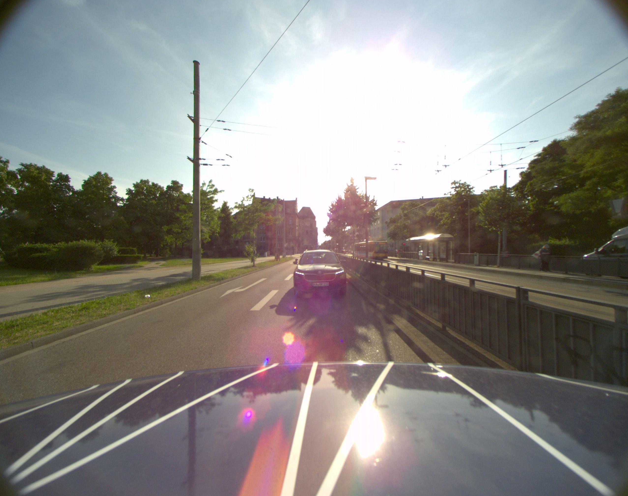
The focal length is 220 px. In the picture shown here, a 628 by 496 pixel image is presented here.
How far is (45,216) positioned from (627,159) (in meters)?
50.2

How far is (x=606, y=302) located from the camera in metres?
7.11

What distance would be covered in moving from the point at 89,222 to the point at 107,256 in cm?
1133

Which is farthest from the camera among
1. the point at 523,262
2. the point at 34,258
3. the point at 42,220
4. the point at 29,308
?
the point at 42,220

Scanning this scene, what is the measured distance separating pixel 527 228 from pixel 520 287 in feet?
94.0

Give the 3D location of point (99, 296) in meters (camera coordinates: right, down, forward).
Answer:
(-7.64, 1.74, 8.03)

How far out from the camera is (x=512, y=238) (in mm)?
28612

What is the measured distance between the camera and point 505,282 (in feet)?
38.3

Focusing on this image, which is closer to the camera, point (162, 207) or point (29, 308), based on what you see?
point (29, 308)

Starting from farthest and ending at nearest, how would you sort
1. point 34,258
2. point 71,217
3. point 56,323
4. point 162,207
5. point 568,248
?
point 162,207 > point 71,217 > point 568,248 > point 34,258 > point 56,323

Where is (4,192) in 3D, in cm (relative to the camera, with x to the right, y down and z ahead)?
(-3368, -601, 2480)

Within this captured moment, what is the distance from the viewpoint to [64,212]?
2709cm

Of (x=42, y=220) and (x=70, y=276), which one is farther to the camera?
(x=42, y=220)

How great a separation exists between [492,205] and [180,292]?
1973 centimetres

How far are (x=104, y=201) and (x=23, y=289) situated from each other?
2711cm

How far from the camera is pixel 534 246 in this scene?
24.5 metres

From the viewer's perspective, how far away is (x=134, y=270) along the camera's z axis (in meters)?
17.6

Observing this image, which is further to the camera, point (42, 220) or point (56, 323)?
point (42, 220)

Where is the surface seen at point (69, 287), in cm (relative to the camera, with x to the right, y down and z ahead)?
(-1047, 169, 966)

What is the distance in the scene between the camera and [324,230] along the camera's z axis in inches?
1390

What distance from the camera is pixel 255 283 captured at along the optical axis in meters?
11.8

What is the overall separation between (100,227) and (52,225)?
166 inches

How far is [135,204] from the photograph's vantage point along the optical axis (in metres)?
31.3
